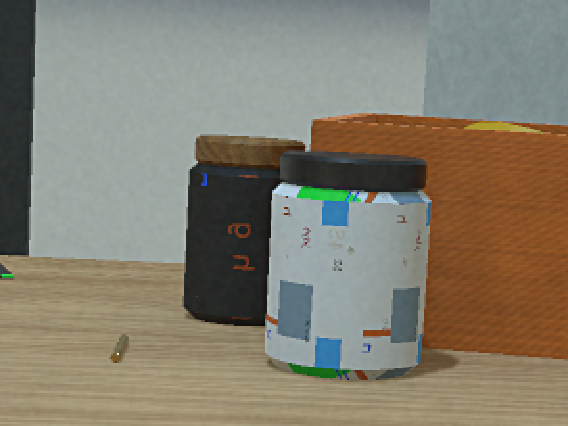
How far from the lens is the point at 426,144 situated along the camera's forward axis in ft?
2.713

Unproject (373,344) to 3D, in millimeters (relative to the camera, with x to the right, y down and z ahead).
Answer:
(42, 63, 731)

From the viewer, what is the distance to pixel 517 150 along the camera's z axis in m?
0.820

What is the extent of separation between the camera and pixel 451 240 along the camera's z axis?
0.829 m

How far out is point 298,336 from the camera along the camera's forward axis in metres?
0.737

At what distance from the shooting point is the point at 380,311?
731 mm

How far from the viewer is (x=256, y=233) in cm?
86.9

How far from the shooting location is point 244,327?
876 mm

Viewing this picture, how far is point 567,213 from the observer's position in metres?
0.818

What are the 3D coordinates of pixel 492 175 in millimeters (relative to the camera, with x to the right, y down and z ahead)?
(111, -20, 823)

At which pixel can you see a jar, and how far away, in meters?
(231,227), 0.869 meters
